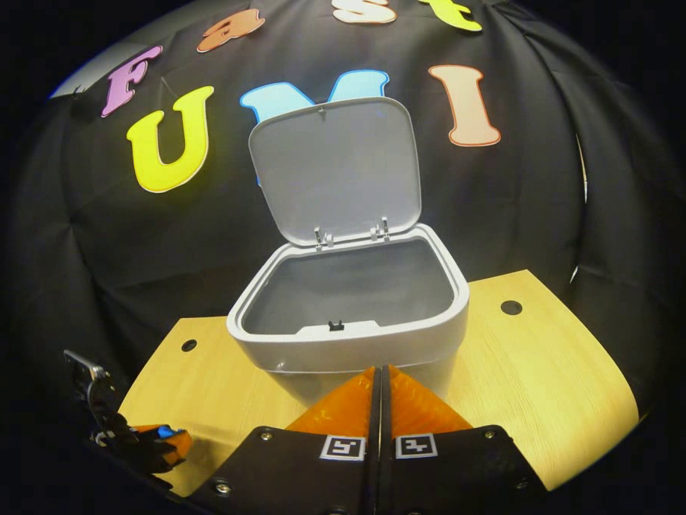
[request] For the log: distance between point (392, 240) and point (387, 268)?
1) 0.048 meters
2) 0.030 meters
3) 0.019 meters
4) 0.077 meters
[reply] 1
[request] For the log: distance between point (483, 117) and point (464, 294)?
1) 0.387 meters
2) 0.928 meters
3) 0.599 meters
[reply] 3
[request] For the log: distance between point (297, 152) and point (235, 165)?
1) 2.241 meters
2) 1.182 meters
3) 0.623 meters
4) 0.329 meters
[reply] 4
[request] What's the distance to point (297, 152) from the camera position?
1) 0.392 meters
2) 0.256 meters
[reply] 2
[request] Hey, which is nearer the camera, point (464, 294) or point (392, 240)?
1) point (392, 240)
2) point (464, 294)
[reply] 2
